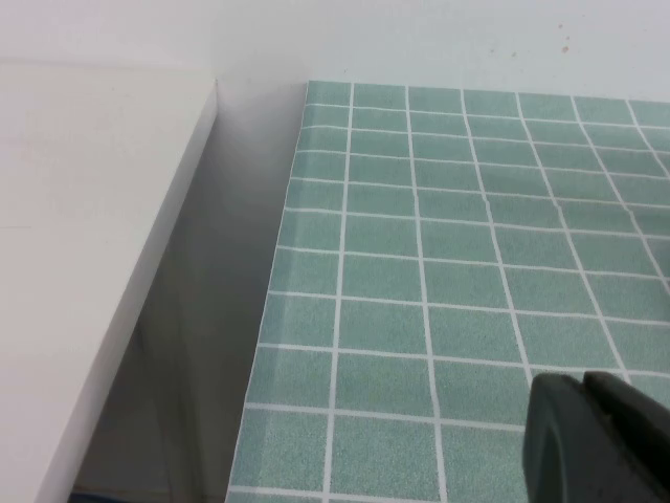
The distance from the camera to the spot at column 425, row 135 comes out to 50.5cm.
The range from the camera to the spot at column 540, row 455 is 10.4cm.
The spot at column 405, row 72 lies at roughly 56.5cm from the camera.
Seen from the camera, of the spot at column 303, row 422 and the spot at column 210, row 375 the further one is the spot at column 210, row 375.
The estimated depth of the spot at column 409, row 361 from the camera is 32.0cm.
Measured from the camera, the spot at column 541, row 131 is 51.9cm away.
